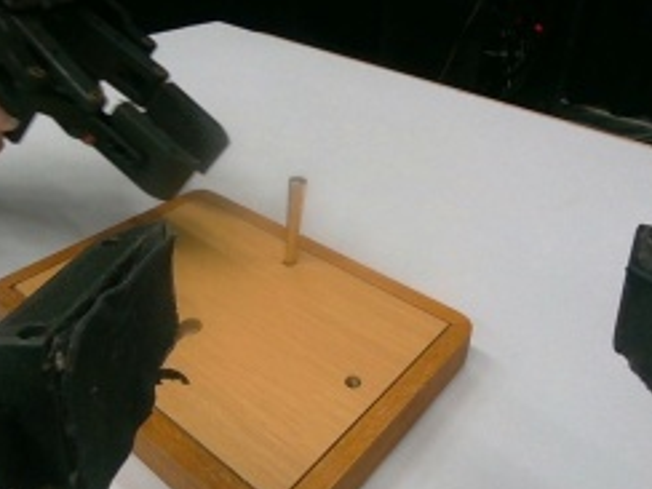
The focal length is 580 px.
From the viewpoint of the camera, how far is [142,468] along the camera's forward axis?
203 mm

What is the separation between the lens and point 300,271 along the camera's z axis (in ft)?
0.864

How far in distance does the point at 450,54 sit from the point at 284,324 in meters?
1.497

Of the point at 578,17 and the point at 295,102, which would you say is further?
the point at 578,17

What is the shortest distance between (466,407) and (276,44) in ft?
1.715

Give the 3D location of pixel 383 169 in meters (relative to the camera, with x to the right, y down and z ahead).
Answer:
(0.039, -0.051, 0.396)

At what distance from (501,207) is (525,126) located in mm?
141

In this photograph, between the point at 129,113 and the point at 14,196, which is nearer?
the point at 129,113

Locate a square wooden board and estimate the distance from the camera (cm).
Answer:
[308,362], 21.6 cm

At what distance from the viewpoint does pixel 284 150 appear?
16.40 inches

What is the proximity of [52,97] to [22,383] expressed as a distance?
0.595 feet

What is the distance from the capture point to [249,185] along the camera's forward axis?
1.222ft

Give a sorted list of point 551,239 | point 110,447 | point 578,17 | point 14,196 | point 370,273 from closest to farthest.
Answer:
point 110,447, point 370,273, point 551,239, point 14,196, point 578,17

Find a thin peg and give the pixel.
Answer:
[295,220]

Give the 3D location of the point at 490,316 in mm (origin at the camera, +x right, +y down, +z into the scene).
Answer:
(77, 33, 270)

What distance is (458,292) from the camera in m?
0.285

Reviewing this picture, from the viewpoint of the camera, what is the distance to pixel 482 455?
8.22 inches

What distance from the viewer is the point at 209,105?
1.590 feet

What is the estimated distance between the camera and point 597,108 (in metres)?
1.715
